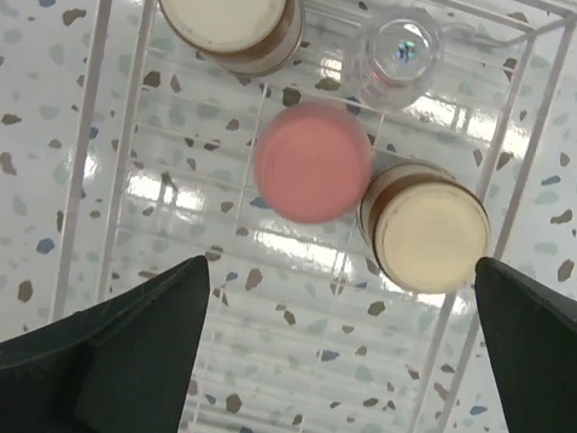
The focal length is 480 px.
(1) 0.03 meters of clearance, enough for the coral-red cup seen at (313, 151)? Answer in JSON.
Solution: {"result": false}
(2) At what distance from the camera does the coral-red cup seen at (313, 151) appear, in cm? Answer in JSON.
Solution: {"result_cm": 23.1}
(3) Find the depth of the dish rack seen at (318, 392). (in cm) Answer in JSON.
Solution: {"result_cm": 42.5}
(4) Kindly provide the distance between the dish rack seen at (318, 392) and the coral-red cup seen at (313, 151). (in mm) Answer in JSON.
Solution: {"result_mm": 273}
